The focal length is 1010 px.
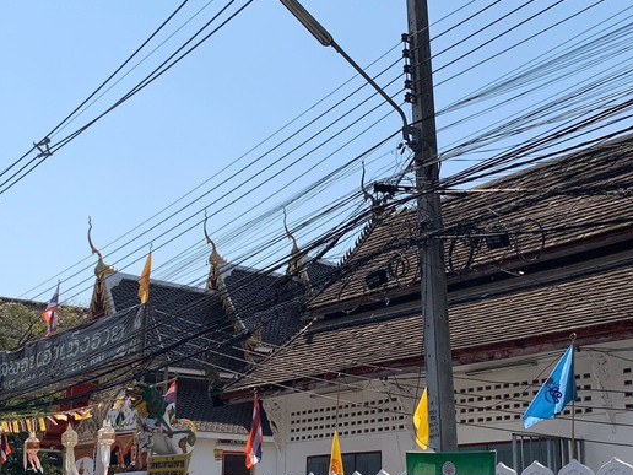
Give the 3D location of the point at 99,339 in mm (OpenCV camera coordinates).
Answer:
(-5568, 2654, 26615)

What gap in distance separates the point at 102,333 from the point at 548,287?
14.9 m

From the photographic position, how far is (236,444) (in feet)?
80.3

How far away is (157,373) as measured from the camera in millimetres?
24026

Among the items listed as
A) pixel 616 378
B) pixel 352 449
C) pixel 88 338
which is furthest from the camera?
pixel 88 338

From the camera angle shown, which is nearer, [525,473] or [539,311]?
[525,473]

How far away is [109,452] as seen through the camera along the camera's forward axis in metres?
28.6

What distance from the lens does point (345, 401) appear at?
17.4 metres

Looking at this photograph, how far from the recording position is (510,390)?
48.1 ft

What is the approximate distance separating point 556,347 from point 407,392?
135 inches

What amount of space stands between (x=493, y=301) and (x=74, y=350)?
15.1 metres

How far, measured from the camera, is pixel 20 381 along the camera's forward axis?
29409mm

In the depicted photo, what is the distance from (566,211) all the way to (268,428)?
9831mm

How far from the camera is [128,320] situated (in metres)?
25.8

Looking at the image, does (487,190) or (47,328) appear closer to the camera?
(487,190)

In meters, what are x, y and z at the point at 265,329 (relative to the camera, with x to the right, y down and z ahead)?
(-1.34, 2.47, 27.14)

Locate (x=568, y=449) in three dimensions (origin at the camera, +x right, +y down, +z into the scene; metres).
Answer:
(3.49, 2.95, 13.66)

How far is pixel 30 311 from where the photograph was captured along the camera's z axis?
170ft

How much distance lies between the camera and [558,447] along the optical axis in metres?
13.9

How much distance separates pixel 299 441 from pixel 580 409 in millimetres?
6509

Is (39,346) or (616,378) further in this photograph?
(39,346)

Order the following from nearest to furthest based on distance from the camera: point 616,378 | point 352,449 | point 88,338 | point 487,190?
1. point 487,190
2. point 616,378
3. point 352,449
4. point 88,338

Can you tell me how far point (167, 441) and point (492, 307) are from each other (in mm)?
5324
